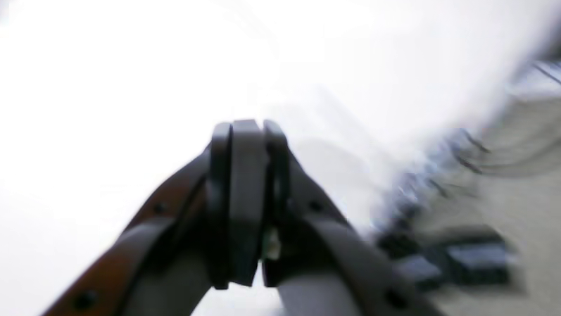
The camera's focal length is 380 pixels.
Of the spot at (124,284) and the spot at (379,134), the more distant from the viewpoint is the spot at (379,134).
Compared with the spot at (135,229), the spot at (162,164) is farther from the lens by 0.118 meters.
The camera sees the spot at (328,44) at a depth of 0.157 meters.
The distance between the lens and the spot at (86,156) is 0.213 meters.
Measured in 3D, the distance from the spot at (124,284) to the spot at (86,156) is 0.175 meters.
In camera coordinates, the spot at (339,264) has a depth of 0.070 meters.
The spot at (339,264) and the spot at (162,164) are 0.146 meters apart.
